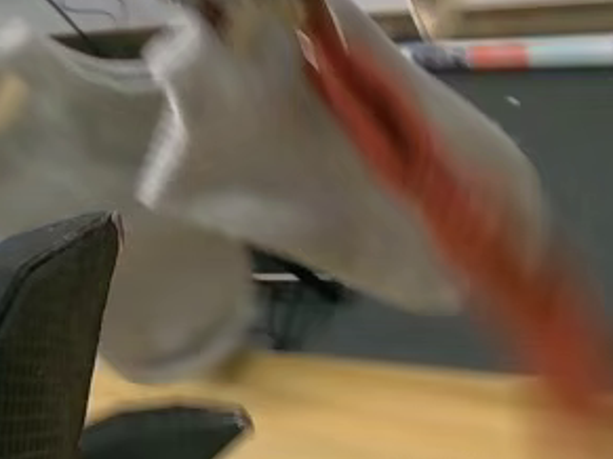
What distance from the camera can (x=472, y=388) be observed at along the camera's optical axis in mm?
351

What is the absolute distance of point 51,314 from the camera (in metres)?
0.084

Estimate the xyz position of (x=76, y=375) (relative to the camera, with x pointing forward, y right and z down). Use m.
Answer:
(0.092, -0.025, 0.016)

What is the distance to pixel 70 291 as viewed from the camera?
90 millimetres

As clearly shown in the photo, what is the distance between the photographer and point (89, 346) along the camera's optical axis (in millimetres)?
97

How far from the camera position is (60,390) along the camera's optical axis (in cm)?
8.6

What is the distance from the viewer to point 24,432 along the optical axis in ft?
0.252

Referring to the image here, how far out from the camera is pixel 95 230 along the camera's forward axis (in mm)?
100

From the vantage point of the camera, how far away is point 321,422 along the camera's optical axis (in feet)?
1.244

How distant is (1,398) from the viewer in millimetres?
72
